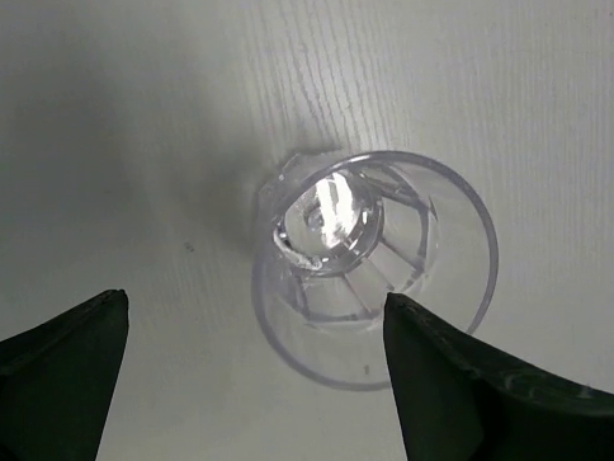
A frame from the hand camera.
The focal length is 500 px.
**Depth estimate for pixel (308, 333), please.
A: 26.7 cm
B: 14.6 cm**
A

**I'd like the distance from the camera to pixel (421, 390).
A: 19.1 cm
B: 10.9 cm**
B

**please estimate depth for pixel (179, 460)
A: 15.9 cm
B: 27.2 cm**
B

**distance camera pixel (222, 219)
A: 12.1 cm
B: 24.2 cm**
B

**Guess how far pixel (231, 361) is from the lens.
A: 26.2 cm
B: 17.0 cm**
A

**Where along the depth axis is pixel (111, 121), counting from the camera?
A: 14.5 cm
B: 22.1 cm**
B

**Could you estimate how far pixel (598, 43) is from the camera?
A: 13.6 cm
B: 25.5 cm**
B

